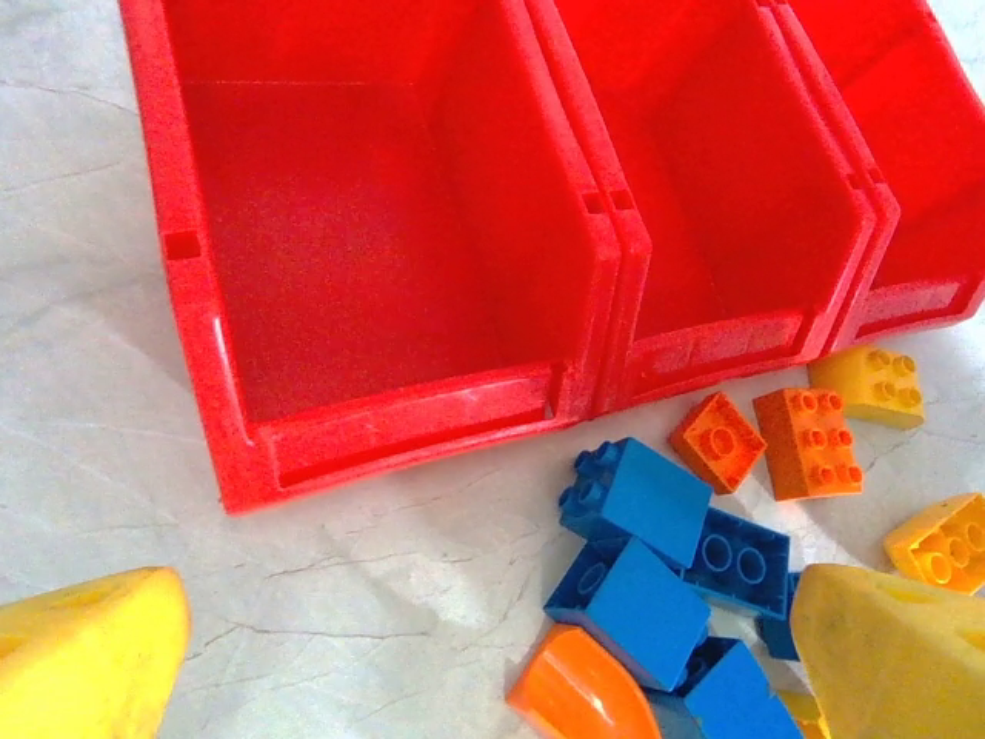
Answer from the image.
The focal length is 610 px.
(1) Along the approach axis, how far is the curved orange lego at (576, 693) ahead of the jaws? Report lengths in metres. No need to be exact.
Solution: It's 0.06 metres.
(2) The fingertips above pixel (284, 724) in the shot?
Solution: Yes.
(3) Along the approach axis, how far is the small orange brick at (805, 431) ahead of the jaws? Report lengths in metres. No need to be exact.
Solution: It's 0.15 metres.
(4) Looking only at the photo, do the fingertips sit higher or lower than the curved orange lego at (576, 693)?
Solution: In the photo, the fingertips appear higher than the curved orange lego at (576, 693).
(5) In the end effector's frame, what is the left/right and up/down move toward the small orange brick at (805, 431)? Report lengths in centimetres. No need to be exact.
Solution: Move the gripper 14 centimetres to the right and 6 centimetres down.
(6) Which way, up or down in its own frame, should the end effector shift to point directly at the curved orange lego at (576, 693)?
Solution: Shift down.
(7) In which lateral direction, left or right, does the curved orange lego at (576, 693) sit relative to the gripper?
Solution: Right, I think.
